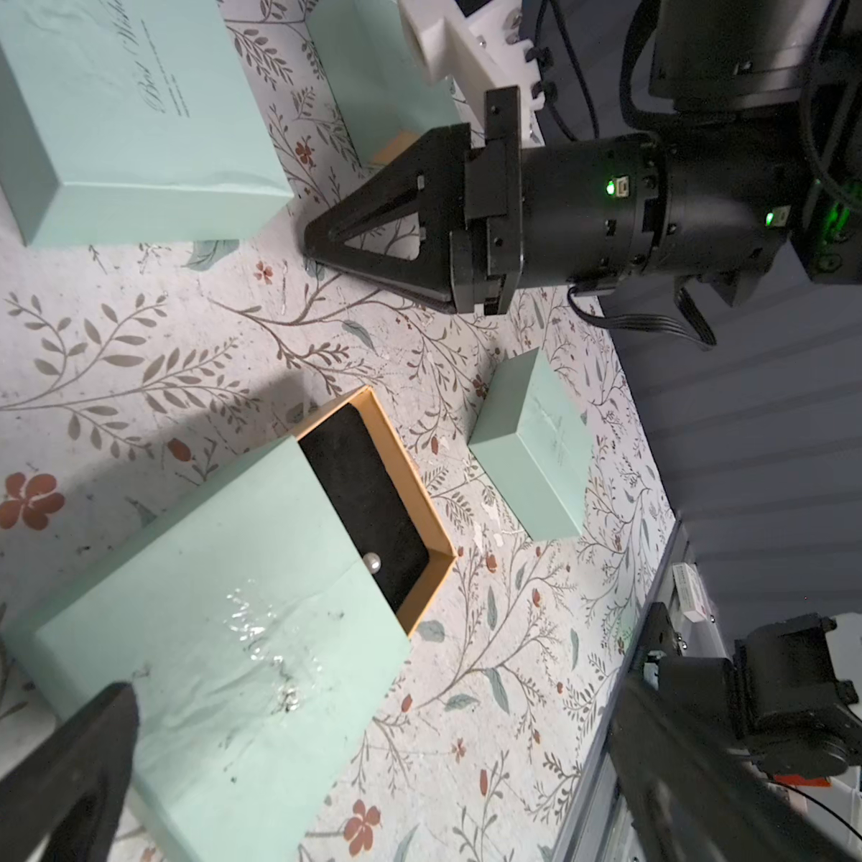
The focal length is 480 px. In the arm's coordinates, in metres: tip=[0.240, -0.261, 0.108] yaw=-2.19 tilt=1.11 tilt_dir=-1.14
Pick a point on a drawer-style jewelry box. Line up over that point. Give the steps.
Drawer-style jewelry box: at (221, 656)
Where the gripper would land: (228, 694)
Offset right in the image ≈ -0.004 m
Offset up in the image ≈ 0.008 m
Image right, in the arm's axes = (cos(yaw), sin(yaw)) = (cos(-2.19), sin(-2.19)) = (-0.580, -0.814)
Image up, in the arm's axes = (-sin(yaw), cos(yaw)) = (0.814, -0.580)
Move = offset right · image right + offset up · image up = -0.004 · (-0.580, -0.814) + 0.008 · (0.814, -0.580) = (0.009, -0.001) m
Goal = tip + move = (0.240, -0.261) + (0.009, -0.001) = (0.249, -0.262) m
Length of the move = √(0.009² + (-0.001)²) = 0.009 m
Already lined up (within 0.02 m)? 0.009 < 0.02, so yes
